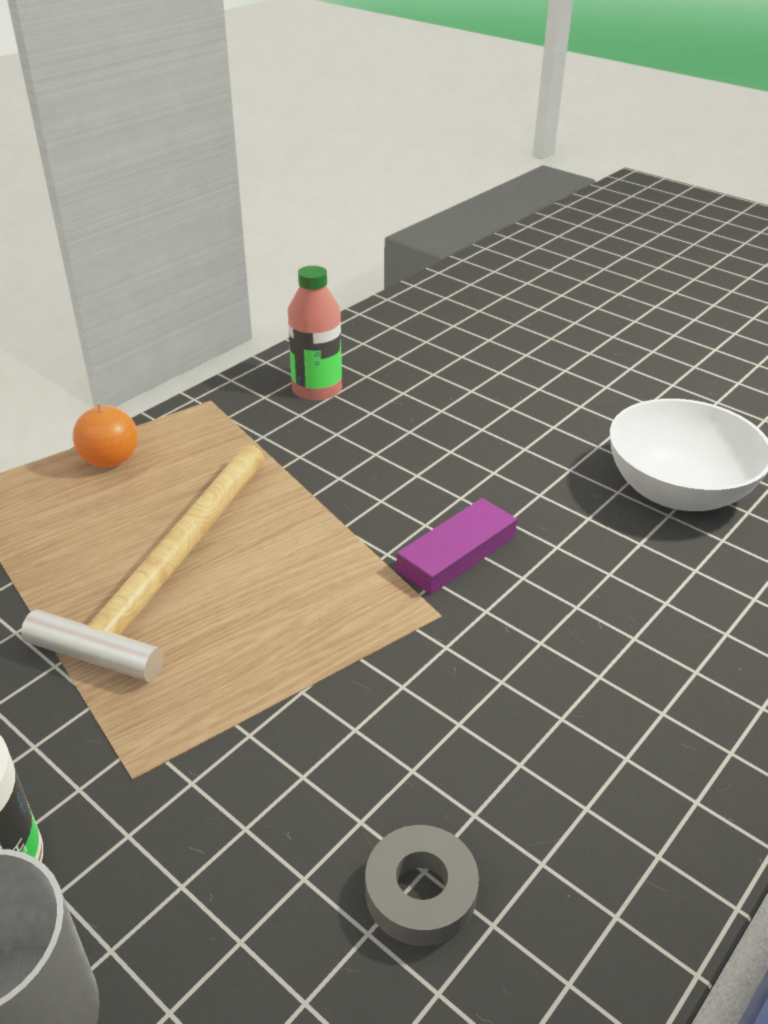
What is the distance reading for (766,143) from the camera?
399.3cm

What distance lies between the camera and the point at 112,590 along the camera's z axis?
79.8cm

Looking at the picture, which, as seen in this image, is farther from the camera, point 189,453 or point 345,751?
point 189,453

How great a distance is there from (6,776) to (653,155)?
12.832ft

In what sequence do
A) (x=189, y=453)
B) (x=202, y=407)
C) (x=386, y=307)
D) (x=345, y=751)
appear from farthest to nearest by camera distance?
1. (x=386, y=307)
2. (x=202, y=407)
3. (x=189, y=453)
4. (x=345, y=751)

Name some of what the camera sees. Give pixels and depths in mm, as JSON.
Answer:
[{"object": "block", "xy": [455, 545], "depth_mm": 815}, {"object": "bowl", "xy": [688, 453], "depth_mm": 946}]

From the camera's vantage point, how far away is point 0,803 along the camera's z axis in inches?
21.14

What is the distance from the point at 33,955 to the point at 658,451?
697mm

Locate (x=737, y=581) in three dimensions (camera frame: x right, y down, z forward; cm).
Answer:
(30.4, 6.0, 81.6)

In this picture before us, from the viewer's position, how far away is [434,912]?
562mm

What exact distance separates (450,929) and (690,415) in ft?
1.899

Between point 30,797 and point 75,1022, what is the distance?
179mm

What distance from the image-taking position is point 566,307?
121.2cm

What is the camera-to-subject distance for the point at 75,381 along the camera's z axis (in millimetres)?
2449

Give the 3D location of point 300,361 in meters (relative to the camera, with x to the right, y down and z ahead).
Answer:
(-0.089, -0.160, 1.009)

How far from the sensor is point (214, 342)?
8.275 ft

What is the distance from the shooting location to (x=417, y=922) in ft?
1.826

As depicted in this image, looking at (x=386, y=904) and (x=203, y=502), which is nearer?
(x=386, y=904)
